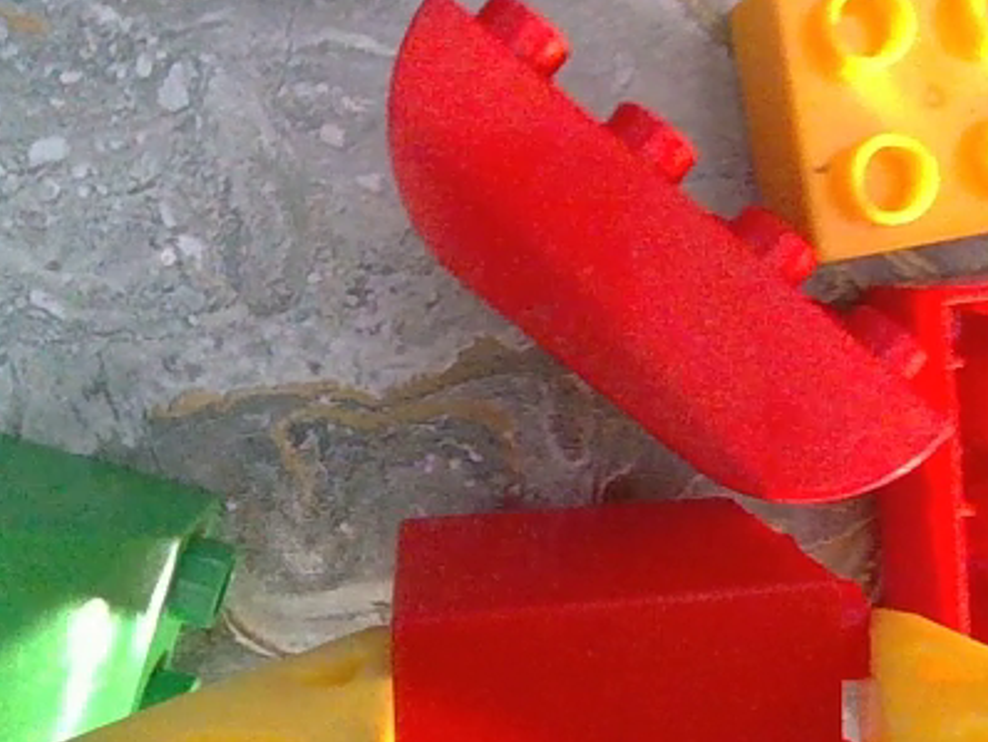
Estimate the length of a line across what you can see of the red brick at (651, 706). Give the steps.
True span ≈ 3.7 cm
Edge pixels: (395, 706), (840, 706)
Span in the image = 840 − 395 = 445 px
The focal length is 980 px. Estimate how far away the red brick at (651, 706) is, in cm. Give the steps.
Distance = focal length × true span ÷ span in the image = 980 × 3.7 ÷ 445 = 8.1 cm
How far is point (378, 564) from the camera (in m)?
0.119
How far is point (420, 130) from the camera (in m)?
0.085
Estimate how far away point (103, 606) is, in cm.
9.3
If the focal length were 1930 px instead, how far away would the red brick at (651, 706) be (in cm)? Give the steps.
Distance = focal length × true span ÷ span in the image = 1930 × 3.7 ÷ 445 = 16.0 cm
